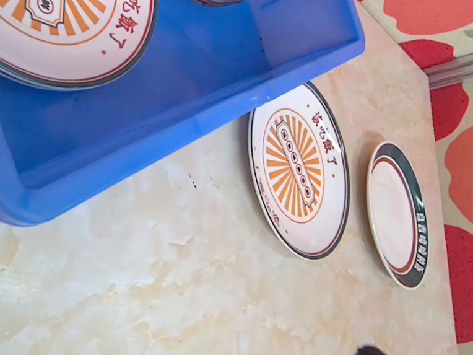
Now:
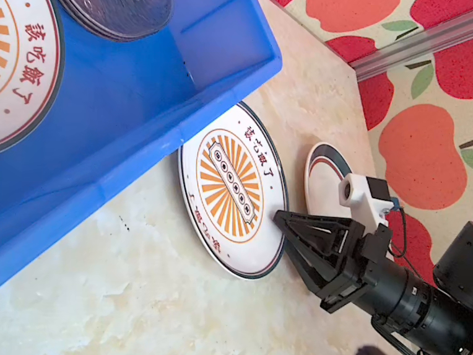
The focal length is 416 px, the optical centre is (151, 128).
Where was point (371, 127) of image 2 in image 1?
[438, 138]
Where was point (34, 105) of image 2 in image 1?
[127, 51]
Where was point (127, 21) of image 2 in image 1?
out of view
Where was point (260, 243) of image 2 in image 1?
[318, 228]
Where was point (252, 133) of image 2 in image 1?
[319, 119]
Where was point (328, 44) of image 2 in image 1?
[402, 46]
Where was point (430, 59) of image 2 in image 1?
out of view
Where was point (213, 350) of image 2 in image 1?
[263, 318]
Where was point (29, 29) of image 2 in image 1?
out of view
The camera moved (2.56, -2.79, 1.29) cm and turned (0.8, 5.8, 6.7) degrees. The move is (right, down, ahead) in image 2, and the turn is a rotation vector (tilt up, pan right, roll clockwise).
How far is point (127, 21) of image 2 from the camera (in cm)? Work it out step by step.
Match in image 1: out of view, so can't triangulate
Estimated depth ≈ 36.6 cm
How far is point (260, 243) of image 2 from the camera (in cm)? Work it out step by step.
Match in image 1: (318, 228)
Lens distortion: small, but non-square pixels can throw off triangulation
Estimated depth ≈ 44.1 cm
